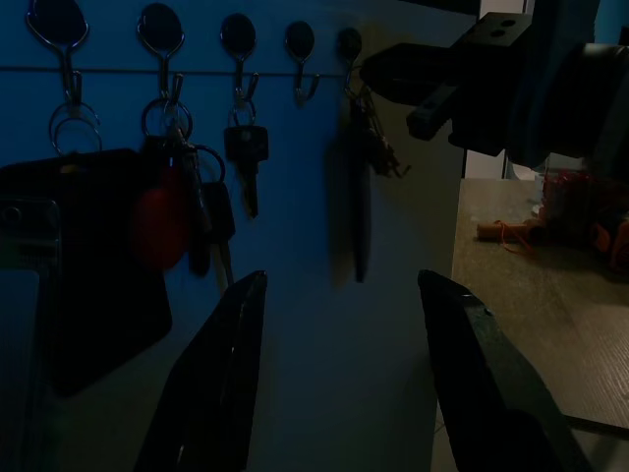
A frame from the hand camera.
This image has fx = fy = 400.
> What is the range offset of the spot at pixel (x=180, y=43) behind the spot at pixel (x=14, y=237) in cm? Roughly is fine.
5 centimeters.
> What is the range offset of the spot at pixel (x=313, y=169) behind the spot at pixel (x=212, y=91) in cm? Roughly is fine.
6 centimeters.
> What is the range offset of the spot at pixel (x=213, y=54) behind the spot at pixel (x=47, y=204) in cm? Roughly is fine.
6 centimeters.
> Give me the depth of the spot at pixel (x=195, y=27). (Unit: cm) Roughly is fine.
18 centimeters.
